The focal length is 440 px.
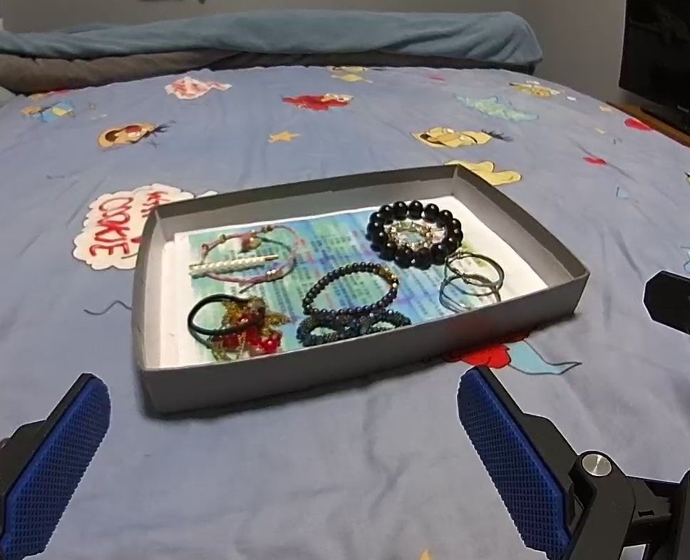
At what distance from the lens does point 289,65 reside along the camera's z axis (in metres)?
1.05

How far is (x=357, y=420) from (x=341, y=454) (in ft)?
0.08

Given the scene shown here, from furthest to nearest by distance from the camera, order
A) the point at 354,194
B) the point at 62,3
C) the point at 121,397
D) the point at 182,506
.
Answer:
1. the point at 62,3
2. the point at 354,194
3. the point at 121,397
4. the point at 182,506

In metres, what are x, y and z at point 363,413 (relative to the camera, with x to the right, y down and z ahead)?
(0.011, 0.071, 0.226)

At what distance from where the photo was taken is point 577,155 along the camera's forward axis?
57.1 centimetres

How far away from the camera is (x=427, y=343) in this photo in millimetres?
248

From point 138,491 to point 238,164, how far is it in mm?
409

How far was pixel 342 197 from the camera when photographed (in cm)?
39.3

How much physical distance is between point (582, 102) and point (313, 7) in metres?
1.66

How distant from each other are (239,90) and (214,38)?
0.31m

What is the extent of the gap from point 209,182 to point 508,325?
0.34 meters

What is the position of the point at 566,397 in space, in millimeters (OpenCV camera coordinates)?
(131, 69, 229)

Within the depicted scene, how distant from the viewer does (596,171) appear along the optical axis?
1.715ft

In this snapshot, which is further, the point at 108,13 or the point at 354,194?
the point at 108,13

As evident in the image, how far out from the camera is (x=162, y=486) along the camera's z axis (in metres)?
0.18

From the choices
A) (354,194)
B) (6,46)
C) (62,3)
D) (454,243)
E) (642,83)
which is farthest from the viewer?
(62,3)

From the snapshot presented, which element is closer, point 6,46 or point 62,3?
point 6,46

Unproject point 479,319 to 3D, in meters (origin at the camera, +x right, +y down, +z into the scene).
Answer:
(0.080, 0.024, 0.253)

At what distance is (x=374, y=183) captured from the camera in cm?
39.8

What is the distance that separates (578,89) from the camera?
1.78 meters

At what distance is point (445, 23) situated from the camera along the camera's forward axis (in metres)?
1.11

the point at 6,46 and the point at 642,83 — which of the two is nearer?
the point at 6,46

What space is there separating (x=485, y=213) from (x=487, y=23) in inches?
41.93
